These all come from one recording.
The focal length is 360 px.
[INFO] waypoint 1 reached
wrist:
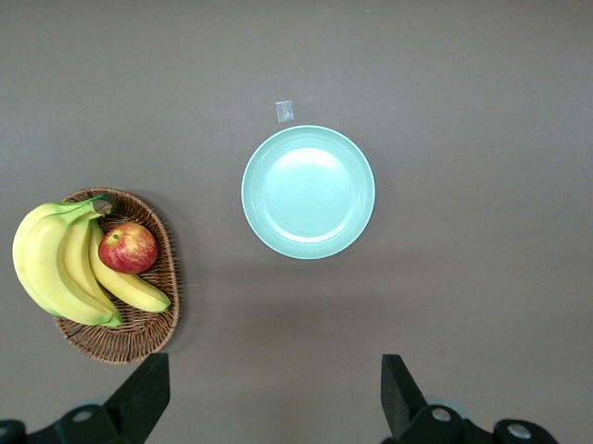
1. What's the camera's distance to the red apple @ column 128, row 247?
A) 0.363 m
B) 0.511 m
B
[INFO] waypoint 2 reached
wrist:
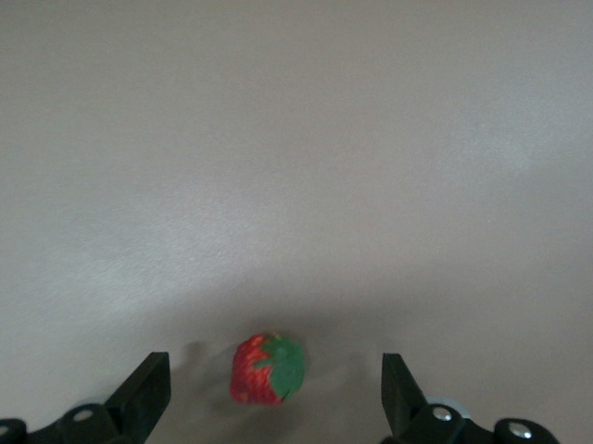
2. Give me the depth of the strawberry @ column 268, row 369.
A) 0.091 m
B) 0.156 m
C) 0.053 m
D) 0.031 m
B
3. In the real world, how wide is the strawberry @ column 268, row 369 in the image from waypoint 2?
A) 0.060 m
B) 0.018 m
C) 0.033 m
C
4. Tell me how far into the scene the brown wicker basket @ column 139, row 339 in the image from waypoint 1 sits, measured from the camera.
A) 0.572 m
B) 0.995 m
A
